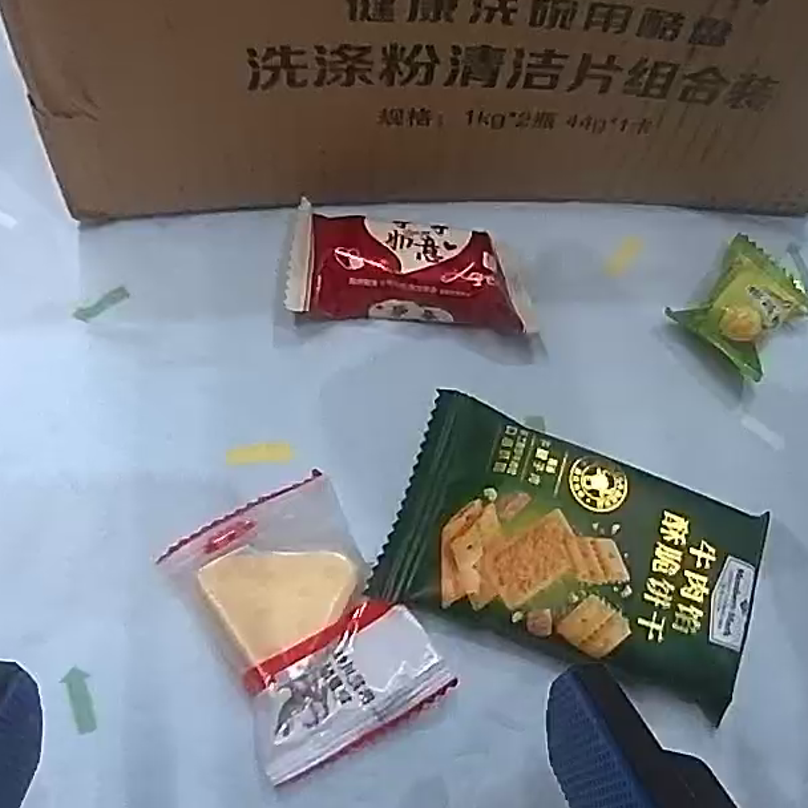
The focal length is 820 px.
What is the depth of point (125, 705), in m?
0.170
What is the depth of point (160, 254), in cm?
21.4
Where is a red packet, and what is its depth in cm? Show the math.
Location: (351, 266)
Opposite edges: (408, 319), (422, 223)
Span in the image = √((422 - 408)² + (319 - 223)²) = 97 px
Physical span ≈ 2.4 cm
Distance = focal length × physical span / span in the image = 820 × 2.4 / 97 = 20.3 cm
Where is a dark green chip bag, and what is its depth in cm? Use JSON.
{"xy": [536, 537], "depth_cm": 17.0}
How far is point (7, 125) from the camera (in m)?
0.237
